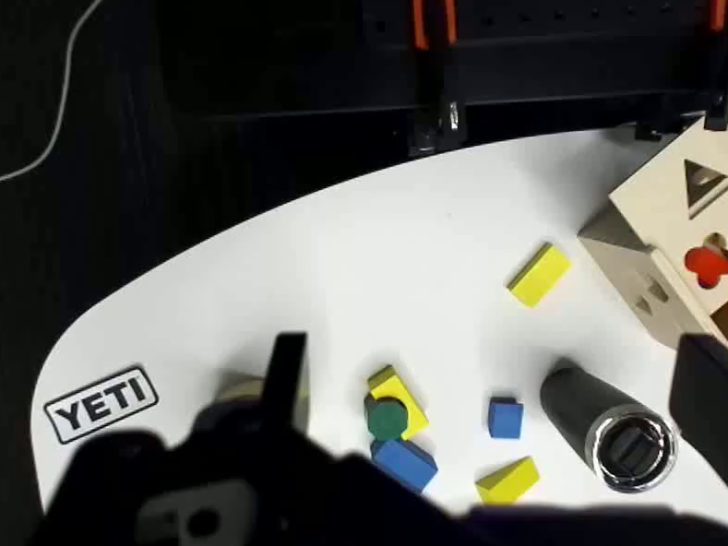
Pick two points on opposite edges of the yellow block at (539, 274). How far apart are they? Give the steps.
Physical span ≈ 5.7 cm
Opposite edges: (518, 299), (560, 252)
Apparent span = √((560 - 518)² + (299 - 252)²) = 63 px
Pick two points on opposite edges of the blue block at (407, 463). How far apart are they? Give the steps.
Physical span ≈ 6.8 cm
Opposite edges: (375, 441), (430, 479)
Apparent span = √((430 - 375)² + (479 - 441)²) = 67 px
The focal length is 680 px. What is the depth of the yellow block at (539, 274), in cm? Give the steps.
Distance from the camera = focal length · physical span / apparent span = 680 · 5.7 / 63 = 61.5 cm
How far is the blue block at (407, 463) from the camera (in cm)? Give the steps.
Distance from the camera = focal length · physical span / apparent span = 680 · 6.8 / 67 = 69.0 cm
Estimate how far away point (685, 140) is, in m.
0.524
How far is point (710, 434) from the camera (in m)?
0.144
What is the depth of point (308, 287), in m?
0.629
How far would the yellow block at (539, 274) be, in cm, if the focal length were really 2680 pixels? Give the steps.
Distance from the camera = focal length · physical span / apparent span = 2680 · 5.7 / 63 = 242.5 cm
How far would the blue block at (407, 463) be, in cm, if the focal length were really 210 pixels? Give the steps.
Distance from the camera = focal length · physical span / apparent span = 210 · 6.8 / 67 = 21.3 cm
